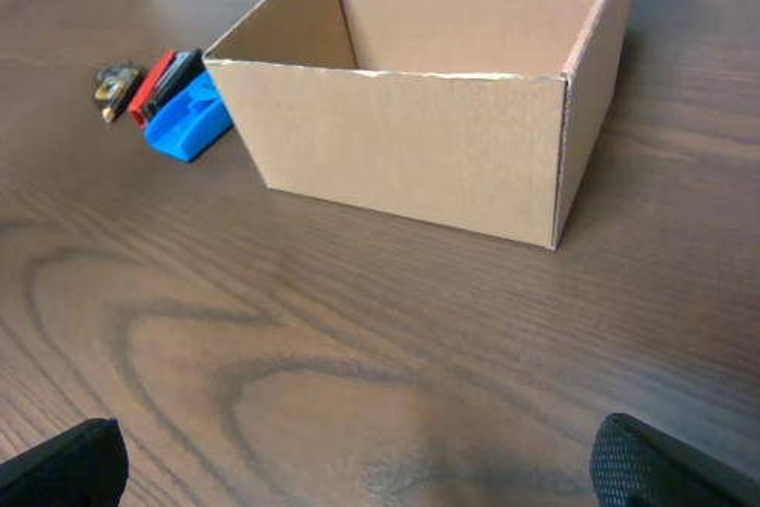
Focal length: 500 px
Operator: To avoid a collision with the blue holder @ [189, 125], should the gripper sidestep left or right?
Robot: right
Operator: Hey, if I nudge the gripper 0.2m forward, are the fingertips going to end up short of the blue holder @ [189, 125]? (yes/no)
Robot: yes
